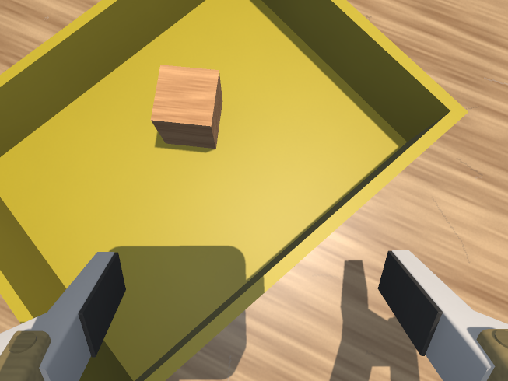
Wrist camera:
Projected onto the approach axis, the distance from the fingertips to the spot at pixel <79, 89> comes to 59 mm.
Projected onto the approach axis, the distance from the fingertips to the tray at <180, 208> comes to 31 mm.
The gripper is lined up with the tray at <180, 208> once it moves 27 mm to the left and 6 mm up.
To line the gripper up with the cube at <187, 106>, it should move 21 mm to the left and 45 mm up.
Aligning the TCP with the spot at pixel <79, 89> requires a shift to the left.
